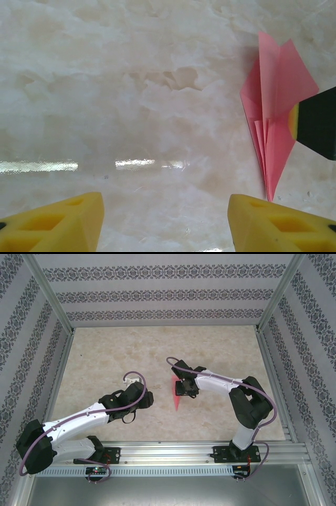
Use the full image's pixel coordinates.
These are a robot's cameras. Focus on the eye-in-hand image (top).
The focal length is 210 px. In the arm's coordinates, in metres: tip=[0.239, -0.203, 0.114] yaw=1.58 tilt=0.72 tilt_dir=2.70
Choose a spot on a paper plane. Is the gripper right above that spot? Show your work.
Paper plane: at (273, 100)
Spot straight below the gripper: (125, 183)
Gap right in the image ≈ 0.175 m
Gap up in the image ≈ 0.097 m
Image right, in the arm's axes = (cos(yaw), sin(yaw)) = (cos(1.58), sin(1.58)) = (-0.009, 1.000)
Image up, in the arm's axes = (-sin(yaw), cos(yaw)) = (-1.000, -0.009)
Move = gap right × image right + gap up × image up = 0.175 × (-0.009, 1.000) + 0.097 × (-1.000, -0.009) = (-0.099, 0.174) m
Target = tip + move = (0.239, -0.203) + (-0.099, 0.174) = (0.140, -0.029) m
Distance to move = √((-0.099)² + 0.174²) = 0.200 m
Lined up (within 0.02 m)? 0.200 ≥ 0.02, so no
